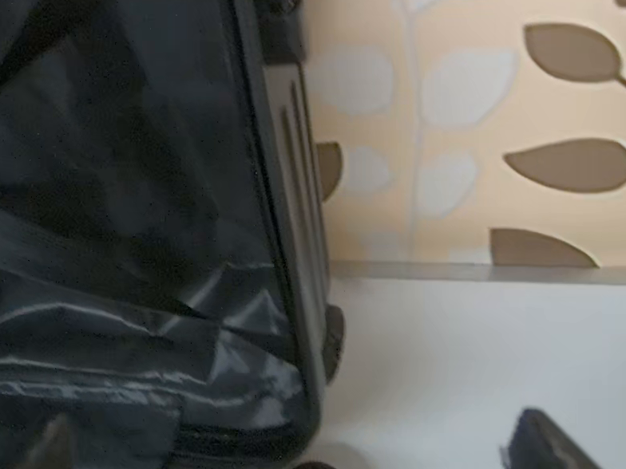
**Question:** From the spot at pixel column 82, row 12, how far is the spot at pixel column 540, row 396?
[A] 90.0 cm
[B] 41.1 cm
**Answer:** B

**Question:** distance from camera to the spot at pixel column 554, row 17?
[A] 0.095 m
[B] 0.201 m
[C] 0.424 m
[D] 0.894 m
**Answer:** C

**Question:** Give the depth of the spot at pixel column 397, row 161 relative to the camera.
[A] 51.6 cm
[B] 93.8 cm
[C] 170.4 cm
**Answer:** A

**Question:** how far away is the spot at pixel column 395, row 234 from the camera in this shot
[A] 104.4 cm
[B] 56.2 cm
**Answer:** B

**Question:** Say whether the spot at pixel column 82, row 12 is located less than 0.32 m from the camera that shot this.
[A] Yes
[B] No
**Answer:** A

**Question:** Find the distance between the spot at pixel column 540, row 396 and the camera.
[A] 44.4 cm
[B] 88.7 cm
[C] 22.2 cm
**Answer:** A

